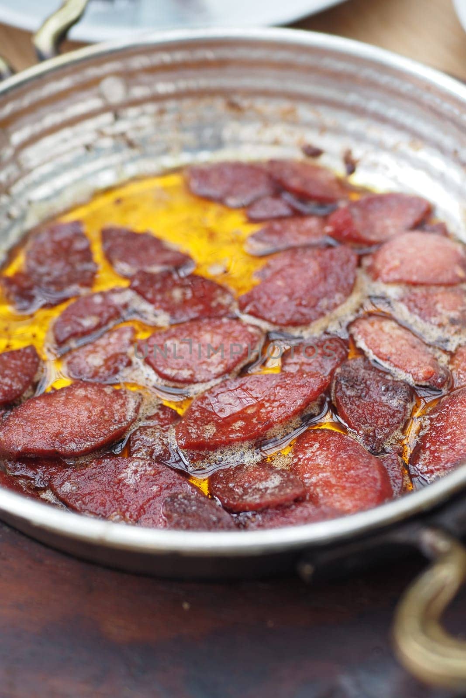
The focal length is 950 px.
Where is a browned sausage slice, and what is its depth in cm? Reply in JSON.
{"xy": [247, 410], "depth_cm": 34.3}
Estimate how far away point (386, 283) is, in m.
0.393
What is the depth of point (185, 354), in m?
0.369
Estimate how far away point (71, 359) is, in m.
0.376
